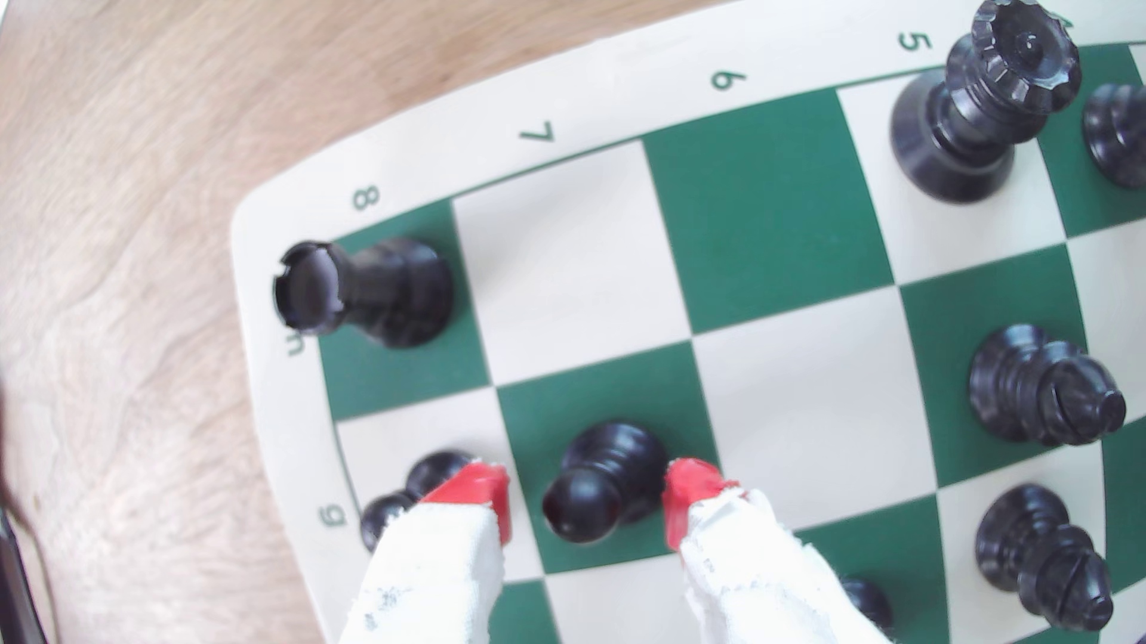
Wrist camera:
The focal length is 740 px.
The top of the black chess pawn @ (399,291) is 1.4 in above the work surface.
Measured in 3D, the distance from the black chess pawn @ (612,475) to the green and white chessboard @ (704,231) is 1.8 in.
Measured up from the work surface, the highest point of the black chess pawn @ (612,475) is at 1.2 in.
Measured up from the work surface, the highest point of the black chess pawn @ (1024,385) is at 1.7 in.
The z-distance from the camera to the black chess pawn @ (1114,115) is 3.8 in.
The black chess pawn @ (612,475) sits 4.4 in from the camera.
